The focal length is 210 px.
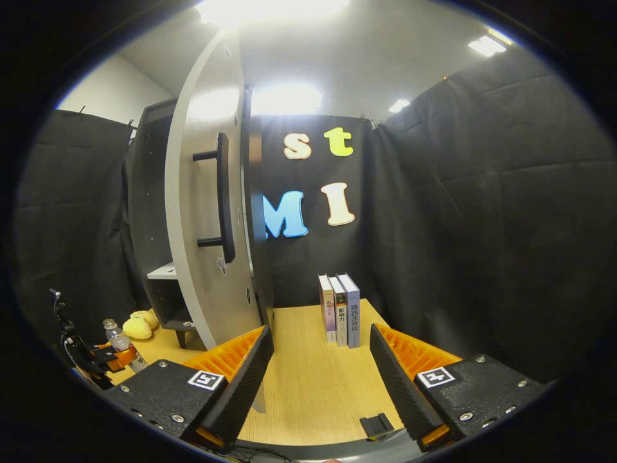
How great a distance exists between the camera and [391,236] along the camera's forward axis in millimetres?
370

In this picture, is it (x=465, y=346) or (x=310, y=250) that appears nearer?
(x=465, y=346)

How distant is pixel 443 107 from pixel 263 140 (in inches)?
14.57

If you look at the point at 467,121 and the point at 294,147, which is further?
the point at 294,147

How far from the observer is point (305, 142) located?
0.429m

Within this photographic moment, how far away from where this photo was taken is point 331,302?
0.203 meters

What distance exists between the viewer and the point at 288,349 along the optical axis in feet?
0.700

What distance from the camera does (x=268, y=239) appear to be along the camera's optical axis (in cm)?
40.9

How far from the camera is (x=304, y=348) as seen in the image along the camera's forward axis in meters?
0.215

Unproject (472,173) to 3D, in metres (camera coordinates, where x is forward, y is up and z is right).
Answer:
(0.185, 0.083, 0.201)

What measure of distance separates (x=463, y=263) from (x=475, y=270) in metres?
0.025

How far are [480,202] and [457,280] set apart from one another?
5.07 inches

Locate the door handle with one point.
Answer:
(222,197)

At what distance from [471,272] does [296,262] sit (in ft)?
1.030

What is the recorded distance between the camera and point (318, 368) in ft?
0.574

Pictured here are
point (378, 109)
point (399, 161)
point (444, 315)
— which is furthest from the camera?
point (378, 109)

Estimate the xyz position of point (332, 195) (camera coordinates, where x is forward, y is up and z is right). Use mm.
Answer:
(422, 86, 50)

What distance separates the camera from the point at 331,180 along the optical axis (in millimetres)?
425
